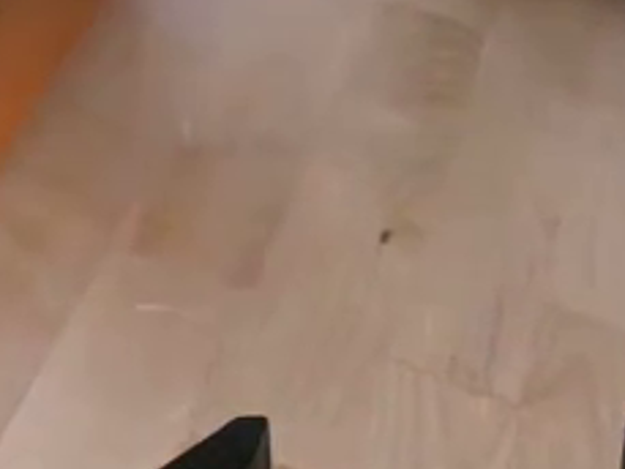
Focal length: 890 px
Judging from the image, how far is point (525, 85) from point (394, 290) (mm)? 118
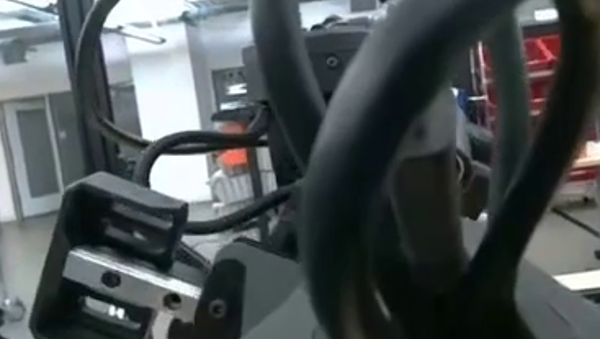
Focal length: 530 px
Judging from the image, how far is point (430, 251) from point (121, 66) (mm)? 4891
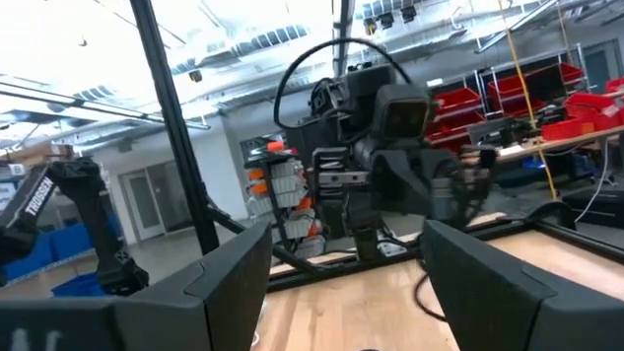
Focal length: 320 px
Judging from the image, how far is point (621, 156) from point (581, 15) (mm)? 3124
